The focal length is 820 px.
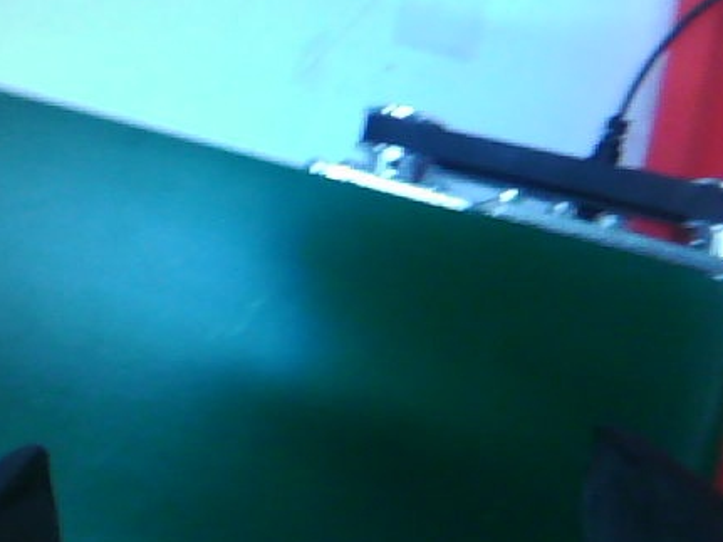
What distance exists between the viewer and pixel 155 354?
8.67 inches

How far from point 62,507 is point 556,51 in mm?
218

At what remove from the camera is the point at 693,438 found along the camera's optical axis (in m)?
0.227

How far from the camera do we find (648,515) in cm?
9.9

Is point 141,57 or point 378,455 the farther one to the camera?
point 141,57

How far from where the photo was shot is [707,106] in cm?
29.5

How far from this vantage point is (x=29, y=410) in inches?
8.64

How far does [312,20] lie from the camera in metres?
0.293

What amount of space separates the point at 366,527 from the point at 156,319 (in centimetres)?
8.0

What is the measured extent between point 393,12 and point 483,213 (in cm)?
10.6

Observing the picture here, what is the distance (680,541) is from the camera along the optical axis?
9.2cm

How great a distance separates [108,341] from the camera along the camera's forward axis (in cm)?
22.0

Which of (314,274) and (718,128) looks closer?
(314,274)

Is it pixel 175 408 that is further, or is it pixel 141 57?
pixel 141 57

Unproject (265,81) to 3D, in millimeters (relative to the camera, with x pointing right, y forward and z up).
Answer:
(-34, 292, 67)

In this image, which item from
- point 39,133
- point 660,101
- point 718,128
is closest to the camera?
point 39,133

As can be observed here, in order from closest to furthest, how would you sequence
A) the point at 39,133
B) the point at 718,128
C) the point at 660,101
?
the point at 39,133
the point at 660,101
the point at 718,128

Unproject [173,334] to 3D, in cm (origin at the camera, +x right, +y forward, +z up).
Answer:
(-5.1, 22.0, -1.7)

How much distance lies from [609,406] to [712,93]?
0.132m

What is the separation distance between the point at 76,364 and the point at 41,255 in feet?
0.101

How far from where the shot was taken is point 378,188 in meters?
0.222

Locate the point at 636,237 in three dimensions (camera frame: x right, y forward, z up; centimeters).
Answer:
(7.3, 22.6, 0.9)
